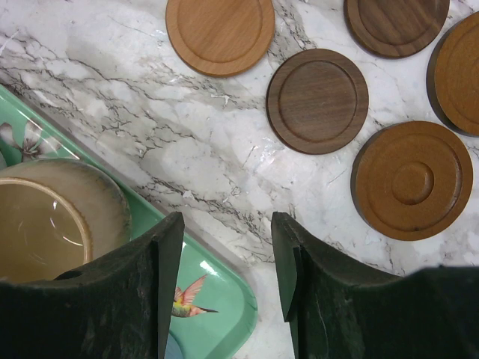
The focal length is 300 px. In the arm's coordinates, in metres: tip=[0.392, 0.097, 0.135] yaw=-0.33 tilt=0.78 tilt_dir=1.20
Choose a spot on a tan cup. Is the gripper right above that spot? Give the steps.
Tan cup: at (85, 206)
Spot straight below the gripper: (226, 188)
Offset right in the image ~ -0.086 m
Offset up in the image ~ 0.000 m
Image right, in the arm's axes = (cos(yaw), sin(yaw)) = (cos(-0.33), sin(-0.33)) = (0.946, -0.324)
Image up, in the arm's axes = (-sin(yaw), cos(yaw)) = (0.324, 0.946)
Move = offset right * image right + offset up * image up = -0.086 * (0.946, -0.324) + 0.000 * (0.324, 0.946) = (-0.081, 0.028) m
Target = tip + move = (0.392, 0.097) + (-0.081, 0.028) = (0.311, 0.125) m
Length of the move = sqrt((-0.081)**2 + 0.028**2) = 0.086 m
Lined up (within 0.02 m)? 0.086 >= 0.02, so no
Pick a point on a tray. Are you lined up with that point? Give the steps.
Tray: at (208, 336)
Spot straight below the gripper: (226, 188)
Offset right in the image ~ -0.018 m
Offset up in the image ~ -0.144 m
Image right, in the arm's axes = (cos(yaw), sin(yaw)) = (cos(-0.33), sin(-0.33)) = (0.946, -0.324)
Image up, in the arm's axes = (-sin(yaw), cos(yaw)) = (0.324, 0.946)
Move = offset right * image right + offset up * image up = -0.018 * (0.946, -0.324) + (-0.144) * (0.324, 0.946) = (-0.064, -0.130) m
Target = tip + move = (0.392, 0.097) + (-0.064, -0.130) = (0.328, -0.033) m
Length of the move = sqrt((-0.064)**2 + (-0.130)**2) = 0.145 m
Lined up (within 0.02 m)? 0.145 >= 0.02, so no
